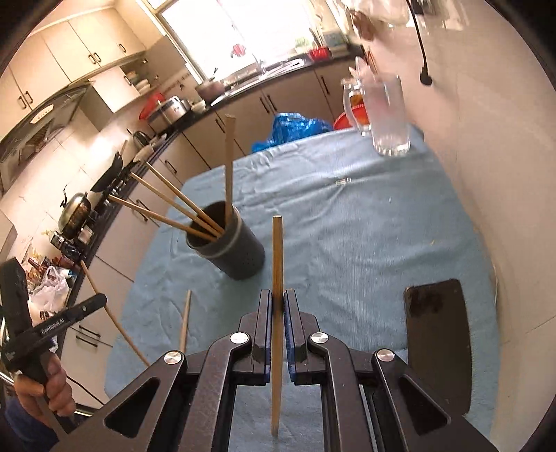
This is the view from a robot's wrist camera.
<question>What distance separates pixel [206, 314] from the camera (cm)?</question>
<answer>about 31 centimetres</answer>
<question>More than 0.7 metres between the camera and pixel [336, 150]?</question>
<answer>no</answer>
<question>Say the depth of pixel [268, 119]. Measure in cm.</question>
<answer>about 129 centimetres</answer>
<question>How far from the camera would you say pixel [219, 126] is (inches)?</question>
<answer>about 54 inches</answer>
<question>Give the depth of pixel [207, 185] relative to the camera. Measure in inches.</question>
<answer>about 23 inches</answer>
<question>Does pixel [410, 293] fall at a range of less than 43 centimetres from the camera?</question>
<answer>yes</answer>
